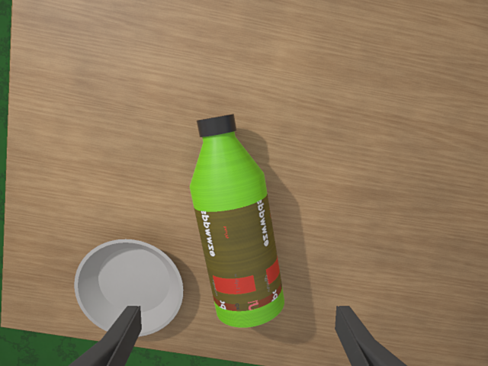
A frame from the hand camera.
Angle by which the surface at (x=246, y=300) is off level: 0 deg
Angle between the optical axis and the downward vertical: 13 deg
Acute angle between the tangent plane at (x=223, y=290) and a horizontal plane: 34 deg
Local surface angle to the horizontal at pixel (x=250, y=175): 51 deg
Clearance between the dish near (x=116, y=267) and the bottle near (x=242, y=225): 2.9 cm
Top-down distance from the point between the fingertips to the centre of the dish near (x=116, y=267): 13.1 cm
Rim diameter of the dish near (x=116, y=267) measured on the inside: 9.3 cm
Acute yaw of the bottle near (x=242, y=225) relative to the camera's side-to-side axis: 80 deg
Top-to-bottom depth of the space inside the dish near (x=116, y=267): 1.6 cm
